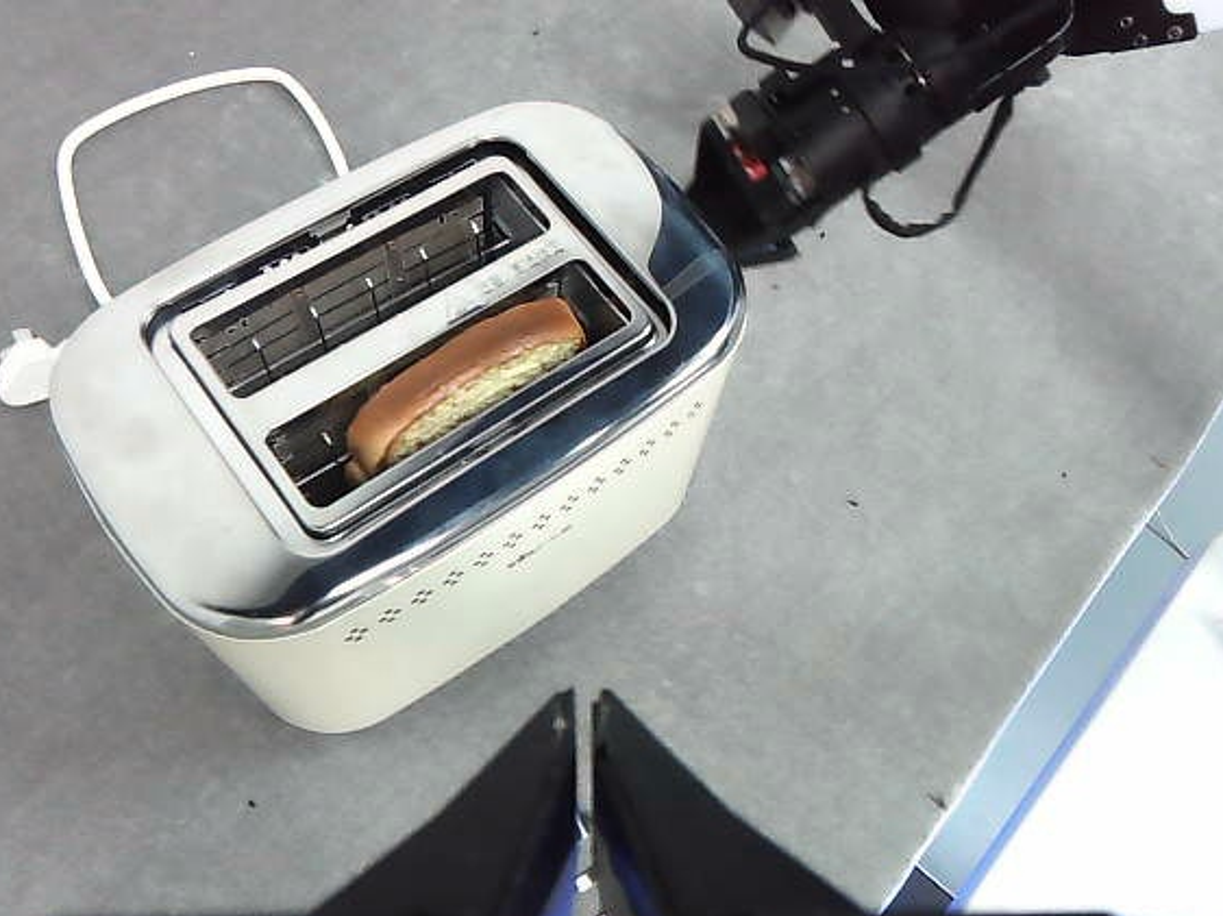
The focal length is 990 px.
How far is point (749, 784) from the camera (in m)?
0.486
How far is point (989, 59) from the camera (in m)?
0.418
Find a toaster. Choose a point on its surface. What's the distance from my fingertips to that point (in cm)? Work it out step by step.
Where the fingertips would meet: at (584, 722), depth ≈ 13.3 cm
Toaster: at (527, 525), depth ≈ 36.5 cm
Ahead = object depth − fingertip depth = 36.5 − 13.3 = 23.2 cm
Right of the fingertips ≈ -2.1 cm
Down from the fingertips ≈ -2.6 cm
Distance = √(ahead² + right² + down²) = √(23.2² + (-2.1)² + (-2.6)²) = 23.4 cm
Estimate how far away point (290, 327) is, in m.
0.387
